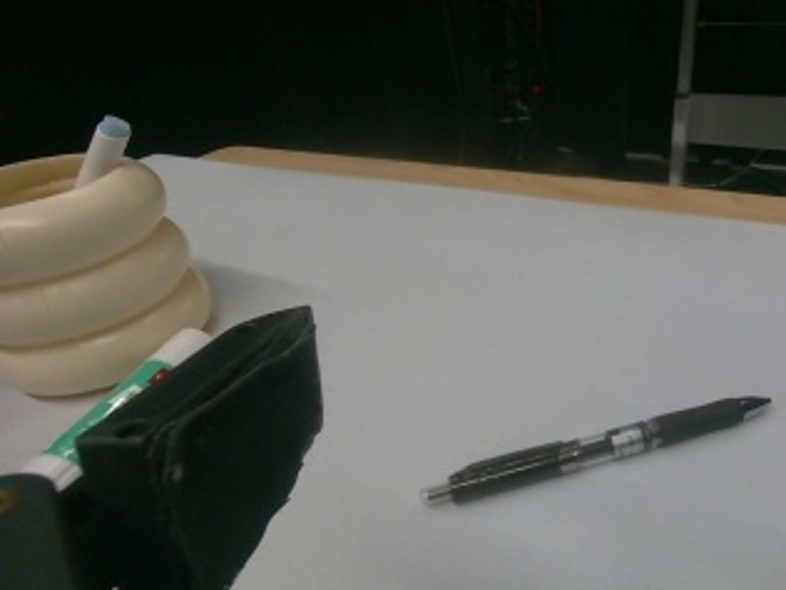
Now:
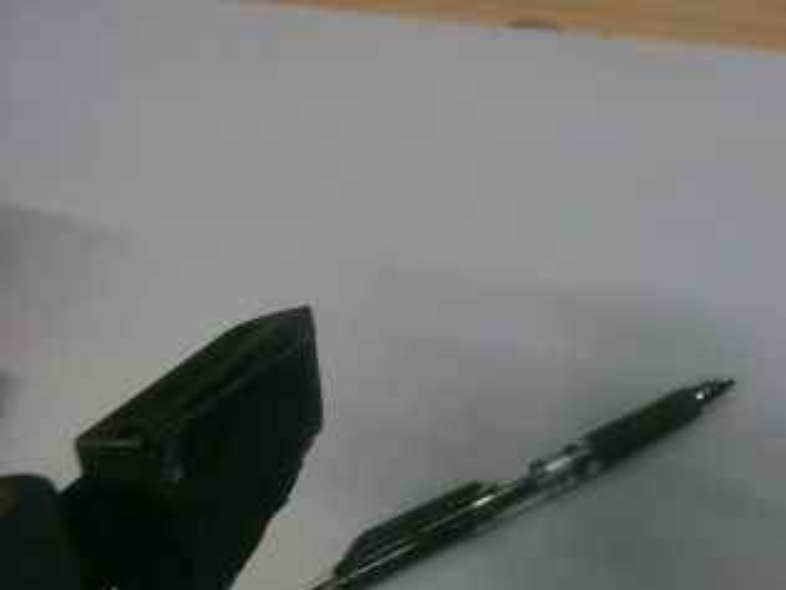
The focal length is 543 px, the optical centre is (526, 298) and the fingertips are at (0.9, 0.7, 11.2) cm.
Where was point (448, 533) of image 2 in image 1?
[542, 467]
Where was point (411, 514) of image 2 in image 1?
[515, 453]
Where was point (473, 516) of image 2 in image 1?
[561, 458]
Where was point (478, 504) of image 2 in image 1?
[565, 449]
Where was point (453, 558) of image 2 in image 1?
[546, 490]
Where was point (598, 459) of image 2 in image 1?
[660, 436]
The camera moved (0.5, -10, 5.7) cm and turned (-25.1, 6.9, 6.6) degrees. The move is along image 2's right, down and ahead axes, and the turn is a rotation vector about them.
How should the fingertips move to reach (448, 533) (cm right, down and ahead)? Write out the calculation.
In image 1: (542, 467)
Lens distortion: small
Corrected for the turn = (542, 467) rotated by (25.1, -6.9, -6.6) degrees = (481, 225)
Shift in y = 225 - 533 = -308 px
Pixels from centre = 225 - 298 = -73 px
Depth = (focal length * move down - pixels from centre * move ahead) / shift = (543 * (-10) - (-73) * 5.7) / (-308) = (-5430 - (-416.1)) / (-308) = -5013.9 / (-308) = 16.3 cm
Right of the camera = (x - centre x) * depth / focal length = (448 - 526) * 16.3 / 543 = -2.3 cm
Down from the camera = (y - centre y) * depth / focal length = (533 - 298) * 16.3 / 543 = 7.1 cm
From the fingertips = (right, down, depth) - fingertips = (-2.3, 7.1, 16.3) - (0.9, 0.7, 11.2) = (-3.2, 6.4, 5.1) cm
Between the fingers? no
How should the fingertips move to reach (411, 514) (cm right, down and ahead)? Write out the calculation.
In image 1: (515, 453)
Lens distortion: small
Corrected for the turn = (515, 453) rotated by (25.1, -6.9, -6.6) degrees = (453, 215)
Shift in y = 215 - 514 = -299 px
Pixels from centre = 215 - 298 = -83 px
Depth = (focal length * move down - pixels from centre * move ahead) / shift = (543 * (-10) - (-83) * 5.7) / (-299) = (-5430 - (-473.1)) / (-299) = -4956.9 / (-299) = 16.6 cm
Right of the camera = (x - centre x) * depth / focal length = (411 - 526) * 16.6 / 543 = -3.5 cm
Down from the camera = (y - centre y) * depth / focal length = (514 - 298) * 16.6 / 543 = 6.6 cm
From the fingertips = (right, down, depth) - fingertips = (-3.5, 6.6, 16.6) - (0.9, 0.7, 11.2) = (-4.4, 5.9, 5.4) cm
Between the fingers? no
